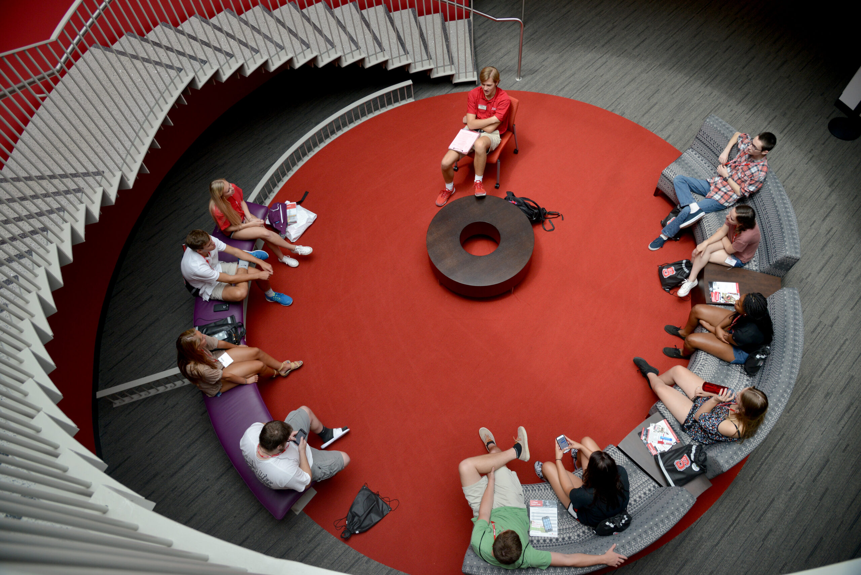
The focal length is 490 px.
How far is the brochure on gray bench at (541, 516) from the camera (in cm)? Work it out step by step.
Edge pixels: (543, 499), (543, 536)
Real span: about 34.6 cm
Span in pixels = 536 - 499 = 37 px
Depth = focal length * real span / span in pixels = 490 * 34.6 / 37 = 458.2 cm
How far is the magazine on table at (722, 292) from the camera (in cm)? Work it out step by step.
Edge pixels: (709, 292), (739, 292)
Real span: about 33.0 cm
Span in pixels = 739 - 709 = 30 px
Depth = focal length * real span / span in pixels = 490 * 33.0 / 30 = 539.0 cm
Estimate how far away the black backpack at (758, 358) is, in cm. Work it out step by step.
Edge pixels: (768, 344), (747, 374)
Real span: about 35.9 cm
Span in pixels = sqrt((768 - 747)^2 + (374 - 344)^2) = 37 px
Depth = focal length * real span / span in pixels = 490 * 35.9 / 37 = 475.4 cm
